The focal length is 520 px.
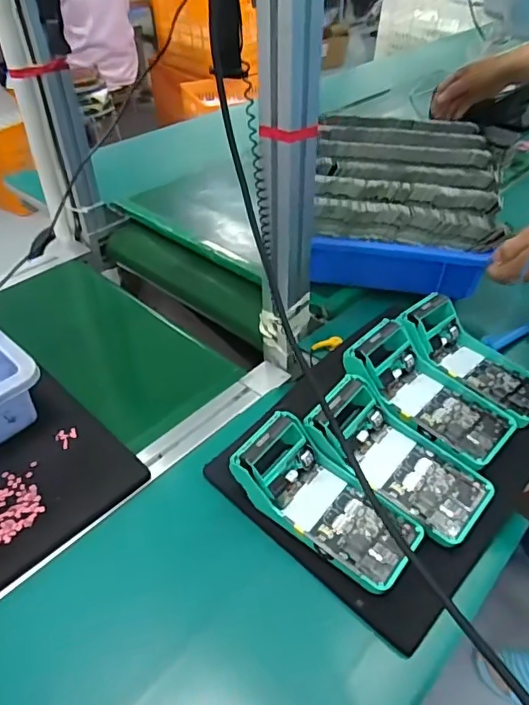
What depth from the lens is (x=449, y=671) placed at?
1.01m

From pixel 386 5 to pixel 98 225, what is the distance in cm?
193.4

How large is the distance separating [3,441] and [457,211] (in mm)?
597

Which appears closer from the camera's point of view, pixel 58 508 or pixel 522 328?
pixel 58 508

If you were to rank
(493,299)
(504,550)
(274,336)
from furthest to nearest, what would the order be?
(493,299) > (274,336) > (504,550)

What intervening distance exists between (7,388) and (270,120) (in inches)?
14.01

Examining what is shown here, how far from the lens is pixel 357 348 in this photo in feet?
1.75

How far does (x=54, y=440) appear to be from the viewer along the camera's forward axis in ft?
1.84

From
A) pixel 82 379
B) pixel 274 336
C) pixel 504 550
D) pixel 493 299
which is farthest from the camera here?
pixel 82 379

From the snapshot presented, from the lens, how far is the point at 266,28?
0.42 meters

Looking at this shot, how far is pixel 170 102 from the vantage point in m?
2.45

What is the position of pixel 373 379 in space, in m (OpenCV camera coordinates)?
(0.111, 0.028, 0.529)

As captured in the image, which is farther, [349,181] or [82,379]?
[82,379]

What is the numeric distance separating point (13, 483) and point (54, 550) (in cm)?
8.9

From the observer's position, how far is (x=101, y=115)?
2018 mm

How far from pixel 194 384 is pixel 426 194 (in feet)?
2.30

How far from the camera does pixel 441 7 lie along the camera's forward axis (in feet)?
6.62

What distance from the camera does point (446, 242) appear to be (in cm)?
63.8

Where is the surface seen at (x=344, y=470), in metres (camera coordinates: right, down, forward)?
(0.077, 0.114, 0.499)

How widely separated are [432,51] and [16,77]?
1968 millimetres

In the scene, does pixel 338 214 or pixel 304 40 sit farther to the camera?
pixel 338 214

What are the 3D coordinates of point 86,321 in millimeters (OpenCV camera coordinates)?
(-335, -58, 973)

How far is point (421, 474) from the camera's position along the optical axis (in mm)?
490
